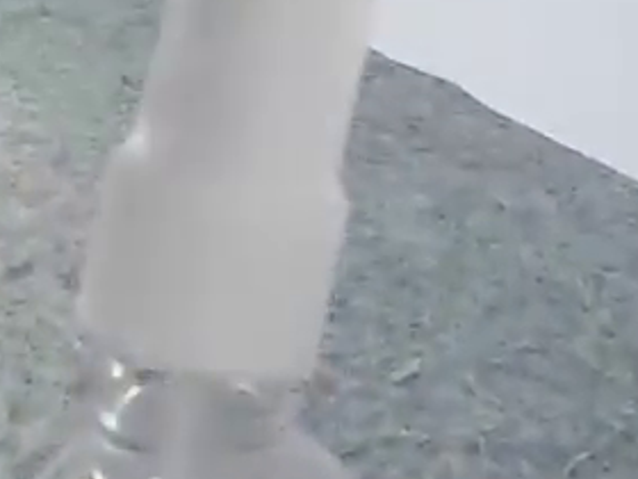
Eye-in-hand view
Q1. Length of the straight line joining pixel column 504, row 190 and pixel column 575, row 432?
A. 68.1 cm B. 23.7 cm C. 14.0 cm D. 40.2 cm
A1. C

Q2. Depth of pixel column 96, row 30 from the viewer?
A. 106.9 cm B. 24.1 cm C. 50.8 cm
A2. C

Q3. Given pixel column 83, row 71 and pixel column 575, row 432, return the one farther from the camera.
A. pixel column 575, row 432 B. pixel column 83, row 71
A3. B

Q4. Can you see whether pixel column 504, row 190 or pixel column 377, row 359 is farther from the camera?
A. pixel column 377, row 359 B. pixel column 504, row 190
A4. B

